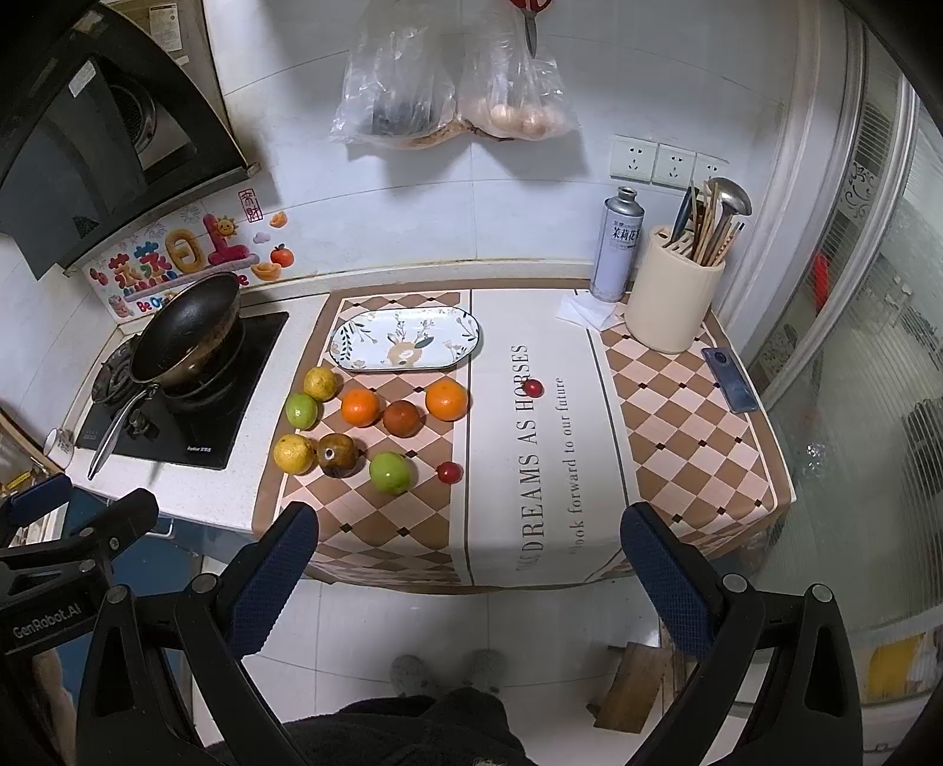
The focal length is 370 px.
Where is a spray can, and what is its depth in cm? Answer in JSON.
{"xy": [616, 245], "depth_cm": 61.5}
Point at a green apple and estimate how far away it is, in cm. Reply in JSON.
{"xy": [391, 472], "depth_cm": 47.5}
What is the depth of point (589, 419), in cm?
55.8
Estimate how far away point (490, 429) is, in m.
0.558
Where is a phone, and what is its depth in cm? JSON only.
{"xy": [729, 379], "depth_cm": 57.7}
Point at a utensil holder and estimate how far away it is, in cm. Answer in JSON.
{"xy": [672, 295], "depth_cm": 53.5}
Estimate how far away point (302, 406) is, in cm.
55.0
